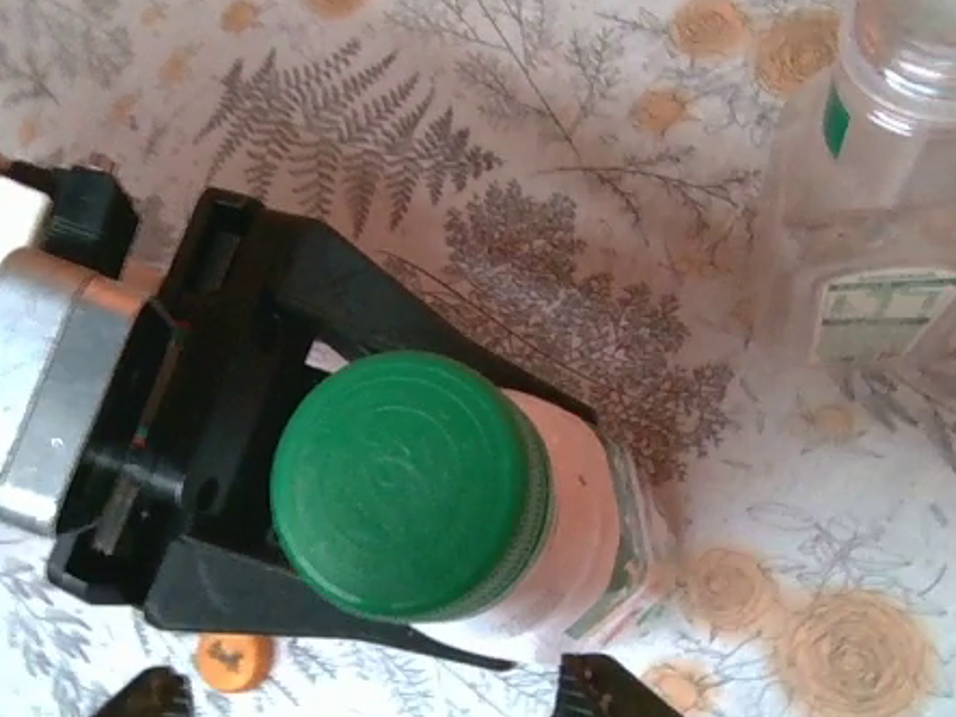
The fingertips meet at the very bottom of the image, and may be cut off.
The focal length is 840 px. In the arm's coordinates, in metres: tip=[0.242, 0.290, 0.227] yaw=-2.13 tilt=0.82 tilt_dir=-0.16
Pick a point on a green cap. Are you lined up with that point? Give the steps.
Green cap: pixel (408, 482)
Going straight down, the gripper lands at: (618, 664)
Gap right in the picture ≈ -0.001 m
Gap up in the picture ≈ 0.029 m
Picture right, in the arm's axes = (cos(yaw), sin(yaw)) = (cos(-2.13), sin(-2.13)) = (-0.531, -0.848)
Picture up, in the arm's axes = (-sin(yaw), cos(yaw)) = (0.848, -0.531)
Move = gap right * picture right + gap up * picture up = -0.001 * (-0.531, -0.848) + 0.029 * (0.848, -0.531) = (0.025, -0.015) m
Target = tip + move = (0.242, 0.290) + (0.025, -0.015) = (0.267, 0.275) m
Distance to move = sqrt(0.025^2 + (-0.015)^2) = 0.029 m
Lined up (within 0.02 m)? 0.029 >= 0.02, so no
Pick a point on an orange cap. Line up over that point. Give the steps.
Orange cap: pixel (234, 659)
Going straight down, the gripper lands at: (618, 664)
Gap right in the picture ≈ -0.148 m
Gap up in the picture ≈ 0.003 m
Picture right, in the arm's axes = (cos(yaw), sin(yaw)) = (cos(-2.13), sin(-2.13)) = (-0.531, -0.848)
Picture up, in the arm's axes = (-sin(yaw), cos(yaw)) = (0.848, -0.531)
Move = gap right * picture right + gap up * picture up = -0.148 * (-0.531, -0.848) + 0.003 * (0.848, -0.531) = (0.081, 0.124) m
Target = tip + move = (0.242, 0.290) + (0.081, 0.124) = (0.323, 0.414) m
Distance to move = sqrt(0.081^2 + 0.124^2) = 0.148 m
Lined up before the move (within 0.02 m)? 0.148 >= 0.02, so no
